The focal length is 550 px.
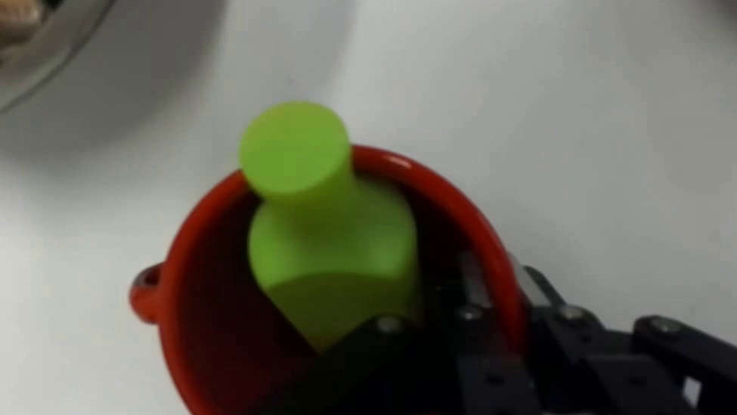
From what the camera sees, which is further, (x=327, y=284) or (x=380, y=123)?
(x=380, y=123)

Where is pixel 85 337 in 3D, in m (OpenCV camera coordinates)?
(-0.129, 0.060, 0.254)

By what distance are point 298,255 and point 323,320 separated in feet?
0.08

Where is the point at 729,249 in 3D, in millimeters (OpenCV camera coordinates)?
(138, 16, 208)

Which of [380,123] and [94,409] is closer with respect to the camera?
[380,123]

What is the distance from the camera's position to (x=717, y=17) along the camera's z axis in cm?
19.4

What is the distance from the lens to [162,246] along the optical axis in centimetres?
24.0

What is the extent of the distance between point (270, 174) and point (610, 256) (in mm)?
163

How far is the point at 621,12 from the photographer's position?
198 millimetres

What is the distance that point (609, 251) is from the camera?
0.705ft

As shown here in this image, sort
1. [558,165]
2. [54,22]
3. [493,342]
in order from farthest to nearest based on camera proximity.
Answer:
[558,165] > [54,22] > [493,342]

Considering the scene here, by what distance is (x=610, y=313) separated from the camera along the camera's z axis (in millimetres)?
220

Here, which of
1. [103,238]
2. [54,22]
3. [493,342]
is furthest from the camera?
[103,238]

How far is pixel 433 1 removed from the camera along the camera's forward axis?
0.21 metres

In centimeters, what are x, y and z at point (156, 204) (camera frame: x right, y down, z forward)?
(-8.9, -0.1, 23.6)

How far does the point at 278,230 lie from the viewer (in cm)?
12.2

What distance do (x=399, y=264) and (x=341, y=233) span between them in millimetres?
16

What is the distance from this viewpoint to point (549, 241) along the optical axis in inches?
8.56

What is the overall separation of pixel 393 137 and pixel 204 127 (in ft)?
0.25

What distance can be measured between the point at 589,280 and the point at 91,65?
8.52 inches

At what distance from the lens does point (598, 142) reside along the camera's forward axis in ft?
0.68

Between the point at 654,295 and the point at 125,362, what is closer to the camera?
the point at 654,295

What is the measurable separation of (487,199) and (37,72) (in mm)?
153
